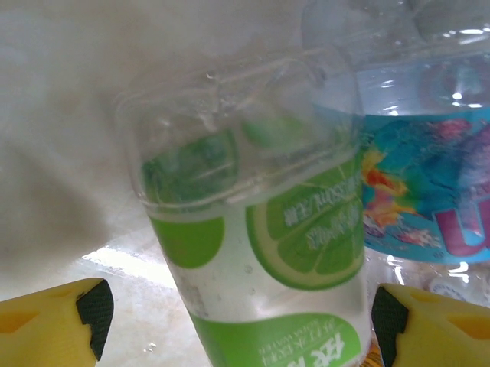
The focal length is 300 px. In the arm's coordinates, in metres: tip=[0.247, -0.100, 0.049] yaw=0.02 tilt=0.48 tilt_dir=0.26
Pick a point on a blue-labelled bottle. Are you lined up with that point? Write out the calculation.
Blue-labelled bottle: at (429, 192)
Going straight down, the gripper lands at: (242, 295)
Gap right in the picture: about 0.044 m
Gap up in the picture: about 0.036 m
Picture right, in the arm's axes = (cos(yaw), sin(yaw)) = (cos(0.02), sin(0.02)) = (1.000, 0.020)
Picture up, in the arm's axes = (-sin(yaw), cos(yaw)) = (-0.020, 1.000)
Move = gap right * picture right + gap up * picture up = 0.044 * (1.000, 0.020) + 0.036 * (-0.020, 1.000) = (0.043, 0.037) m
Target = tip + move = (0.247, -0.100) + (0.043, 0.037) = (0.290, -0.063) m
Distance to move = sqrt(0.043^2 + 0.037^2) = 0.057 m
Lined up (within 0.02 m)? 0.057 >= 0.02, so no
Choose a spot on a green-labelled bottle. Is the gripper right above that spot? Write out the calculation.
Green-labelled bottle: at (260, 252)
Going straight down, the gripper lands at: (242, 295)
Gap right in the picture: about -0.005 m (as if seen from straight overhead; perspective puts the point's pixel right of the landing spot)
Gap up in the picture: about 0.028 m
Picture right, in the arm's axes = (cos(yaw), sin(yaw)) = (cos(0.02), sin(0.02)) = (1.000, 0.020)
Picture up, in the arm's axes = (-sin(yaw), cos(yaw)) = (-0.020, 1.000)
Move = gap right * picture right + gap up * picture up = -0.005 * (1.000, 0.020) + 0.028 * (-0.020, 1.000) = (-0.006, 0.028) m
Target = tip + move = (0.247, -0.100) + (-0.006, 0.028) = (0.241, -0.072) m
Distance to move = sqrt((-0.006)^2 + 0.028^2) = 0.029 m
Lined up (within 0.02 m)? 0.029 >= 0.02, so no
